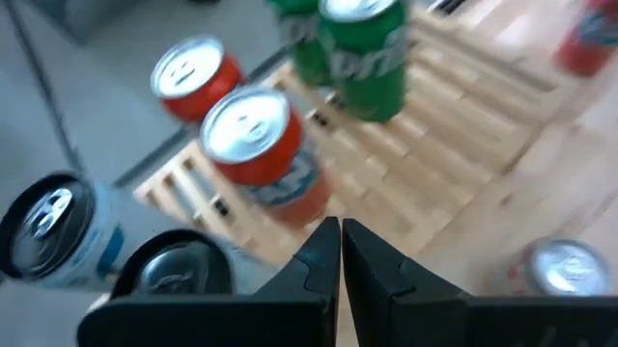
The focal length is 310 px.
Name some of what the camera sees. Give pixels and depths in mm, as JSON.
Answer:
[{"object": "dark can", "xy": [175, 275], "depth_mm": 120}, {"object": "red can", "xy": [259, 148], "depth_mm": 178}, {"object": "tall pale-blue can", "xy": [53, 231], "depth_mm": 144}, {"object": "green cans", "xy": [362, 48], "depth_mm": 216}]

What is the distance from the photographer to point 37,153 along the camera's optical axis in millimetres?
1986

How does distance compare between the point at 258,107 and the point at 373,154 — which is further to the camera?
the point at 373,154

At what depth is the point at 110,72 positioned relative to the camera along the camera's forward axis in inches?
84.78

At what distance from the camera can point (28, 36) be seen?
261.7 cm

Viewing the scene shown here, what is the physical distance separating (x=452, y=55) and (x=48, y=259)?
359 mm

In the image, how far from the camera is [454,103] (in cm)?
29.8

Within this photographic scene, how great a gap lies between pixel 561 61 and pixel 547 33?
0.074 meters

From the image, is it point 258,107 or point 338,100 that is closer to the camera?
point 258,107

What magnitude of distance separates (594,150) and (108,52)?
2749mm

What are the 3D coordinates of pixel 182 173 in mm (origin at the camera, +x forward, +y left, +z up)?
(340, 140, 3)

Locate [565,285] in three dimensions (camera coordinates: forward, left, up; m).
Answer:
(0.256, -0.210, -0.091)

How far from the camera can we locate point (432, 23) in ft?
1.134

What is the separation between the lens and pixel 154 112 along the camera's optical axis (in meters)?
1.894

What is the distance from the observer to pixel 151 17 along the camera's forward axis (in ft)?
7.522

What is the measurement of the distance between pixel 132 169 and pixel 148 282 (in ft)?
6.165

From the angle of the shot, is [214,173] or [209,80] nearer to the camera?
[209,80]

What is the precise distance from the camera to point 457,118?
292 mm
